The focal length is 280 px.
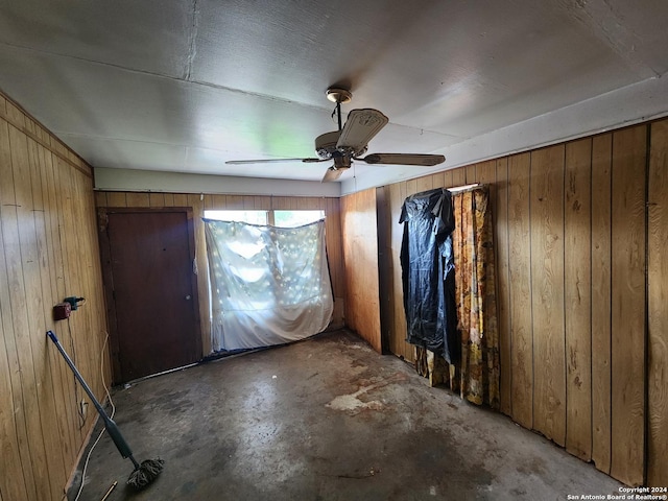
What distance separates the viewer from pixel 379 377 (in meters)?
3.00

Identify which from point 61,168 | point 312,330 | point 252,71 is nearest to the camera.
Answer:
point 252,71

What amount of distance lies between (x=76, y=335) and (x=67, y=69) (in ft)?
6.34

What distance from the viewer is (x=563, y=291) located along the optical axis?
192 centimetres

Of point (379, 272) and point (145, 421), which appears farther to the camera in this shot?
point (379, 272)

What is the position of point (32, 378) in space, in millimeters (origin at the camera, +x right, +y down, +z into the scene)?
(-1616, 686, 1498)

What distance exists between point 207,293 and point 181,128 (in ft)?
7.09

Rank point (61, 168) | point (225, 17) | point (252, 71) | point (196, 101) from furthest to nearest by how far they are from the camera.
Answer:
point (61, 168)
point (196, 101)
point (252, 71)
point (225, 17)

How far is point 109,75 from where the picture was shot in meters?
1.32

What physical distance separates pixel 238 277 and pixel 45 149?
2143mm

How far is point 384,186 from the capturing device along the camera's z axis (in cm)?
344

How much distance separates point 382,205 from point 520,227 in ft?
5.38

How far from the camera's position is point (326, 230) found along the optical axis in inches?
173

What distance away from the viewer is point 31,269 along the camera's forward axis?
159 centimetres

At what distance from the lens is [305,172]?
3.59m

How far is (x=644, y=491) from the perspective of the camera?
1.59 m

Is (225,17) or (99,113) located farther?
(99,113)

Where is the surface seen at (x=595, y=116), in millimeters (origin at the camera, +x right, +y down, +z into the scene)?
(1585, -813, 1692)

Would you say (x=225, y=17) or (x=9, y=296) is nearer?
(x=225, y=17)

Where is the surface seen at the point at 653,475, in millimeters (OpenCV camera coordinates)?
(1807, 1271, 1577)

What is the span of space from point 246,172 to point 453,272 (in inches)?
104

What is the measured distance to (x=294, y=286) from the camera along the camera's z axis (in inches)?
158

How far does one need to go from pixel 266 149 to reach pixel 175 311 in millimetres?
2228
